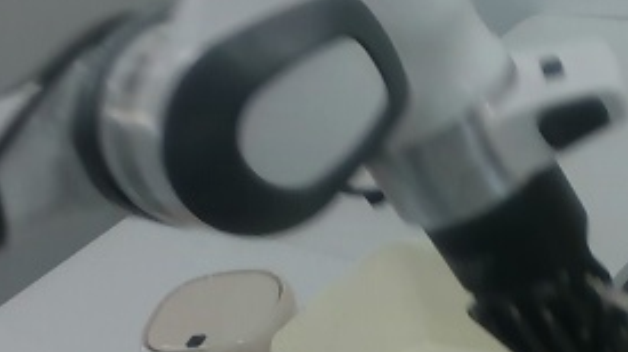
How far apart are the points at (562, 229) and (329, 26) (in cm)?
16.9
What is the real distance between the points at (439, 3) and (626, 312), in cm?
18.2
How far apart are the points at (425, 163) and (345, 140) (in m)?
0.067
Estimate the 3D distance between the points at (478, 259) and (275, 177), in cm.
14.3
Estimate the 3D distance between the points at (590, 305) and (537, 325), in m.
0.049
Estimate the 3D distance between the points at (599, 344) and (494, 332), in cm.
7.0
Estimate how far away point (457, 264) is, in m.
0.684
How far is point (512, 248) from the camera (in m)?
0.669
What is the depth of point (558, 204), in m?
0.677
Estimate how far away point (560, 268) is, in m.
0.681
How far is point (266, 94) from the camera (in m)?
0.550
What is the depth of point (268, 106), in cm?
55.2
